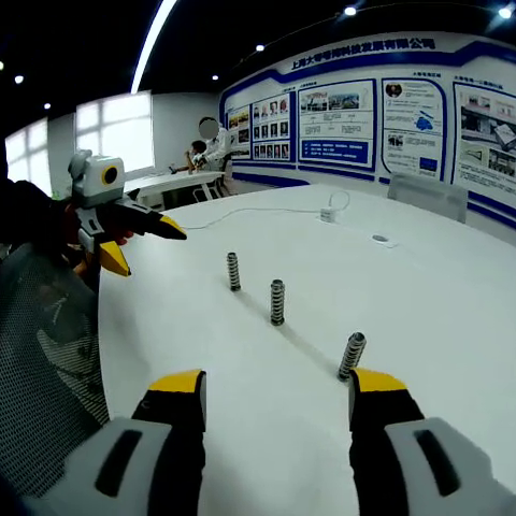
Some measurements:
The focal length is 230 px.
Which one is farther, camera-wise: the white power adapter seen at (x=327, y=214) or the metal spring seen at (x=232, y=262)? The white power adapter.
